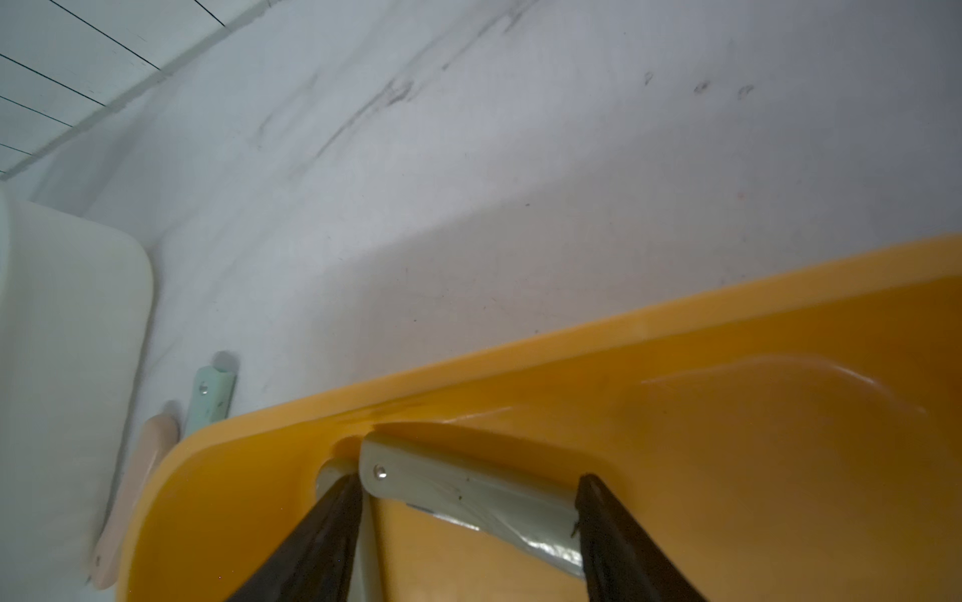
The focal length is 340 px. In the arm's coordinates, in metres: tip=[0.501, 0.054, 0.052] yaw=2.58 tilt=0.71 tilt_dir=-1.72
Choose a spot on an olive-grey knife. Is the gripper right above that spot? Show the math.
Olive-grey knife: pixel (458, 494)
Going straight down, the gripper lands at: (480, 482)
Offset right in the picture: about -0.007 m
Offset up in the picture: about -0.003 m
Picture right, in the arm's axes = (cos(yaw), sin(yaw)) = (cos(2.58), sin(2.58)) = (-0.846, 0.533)
Picture up, in the arm's axes = (-sin(yaw), cos(yaw)) = (-0.533, -0.846)
Move = offset right * picture right + offset up * picture up = -0.007 * (-0.846, 0.533) + (-0.003) * (-0.533, -0.846) = (0.008, -0.001) m
New position = tip + move = (0.501, 0.054) + (0.008, -0.001) = (0.509, 0.053) m
Distance to move = sqrt(0.008^2 + (-0.001)^2) = 0.008 m
Lined up (within 0.02 m)? 0.008 < 0.02, so yes
